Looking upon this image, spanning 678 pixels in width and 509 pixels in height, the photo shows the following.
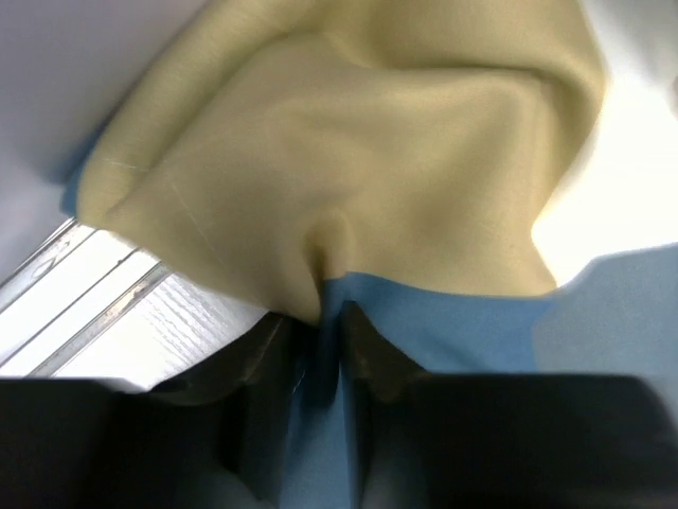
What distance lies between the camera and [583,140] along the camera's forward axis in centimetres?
15.5

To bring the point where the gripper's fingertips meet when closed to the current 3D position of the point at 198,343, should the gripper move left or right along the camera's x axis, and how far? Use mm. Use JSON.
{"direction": "left", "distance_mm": 44}

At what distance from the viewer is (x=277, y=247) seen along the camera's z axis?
0.428ft

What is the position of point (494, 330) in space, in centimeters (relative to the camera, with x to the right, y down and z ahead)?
(6.1, 2.6, 15.7)

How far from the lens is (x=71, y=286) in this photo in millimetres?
140

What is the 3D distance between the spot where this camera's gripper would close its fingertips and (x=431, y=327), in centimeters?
4.2

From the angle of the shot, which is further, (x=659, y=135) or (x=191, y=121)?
(x=659, y=135)

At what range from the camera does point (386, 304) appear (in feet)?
0.49

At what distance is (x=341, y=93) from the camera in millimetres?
130

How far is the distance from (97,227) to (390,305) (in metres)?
0.10

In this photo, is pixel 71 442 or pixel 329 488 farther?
pixel 329 488

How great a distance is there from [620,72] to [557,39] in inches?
1.56

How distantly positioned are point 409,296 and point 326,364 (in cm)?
3.9

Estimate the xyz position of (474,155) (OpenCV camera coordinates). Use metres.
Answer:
(0.047, -0.036, 0.140)

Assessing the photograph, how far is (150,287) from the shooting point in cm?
14.4

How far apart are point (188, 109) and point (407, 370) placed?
0.10 m

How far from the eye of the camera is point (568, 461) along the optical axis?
0.098 feet

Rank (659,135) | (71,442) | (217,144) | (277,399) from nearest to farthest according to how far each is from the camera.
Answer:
(71,442) < (277,399) < (217,144) < (659,135)

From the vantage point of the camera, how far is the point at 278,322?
116mm

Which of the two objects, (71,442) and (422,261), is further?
(422,261)

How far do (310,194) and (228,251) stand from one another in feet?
0.11

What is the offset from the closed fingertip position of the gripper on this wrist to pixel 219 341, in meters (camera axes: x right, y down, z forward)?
(-0.036, 0.012, 0.000)

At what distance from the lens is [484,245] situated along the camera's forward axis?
5.62 inches

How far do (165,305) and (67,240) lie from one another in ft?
0.13

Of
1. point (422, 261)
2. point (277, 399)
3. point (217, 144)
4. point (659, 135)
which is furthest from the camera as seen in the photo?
point (659, 135)

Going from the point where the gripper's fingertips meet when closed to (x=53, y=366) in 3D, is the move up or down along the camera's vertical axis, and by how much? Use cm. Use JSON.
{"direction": "down", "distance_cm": 2.0}

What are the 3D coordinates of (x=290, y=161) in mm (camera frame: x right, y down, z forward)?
(-14, -31, 128)
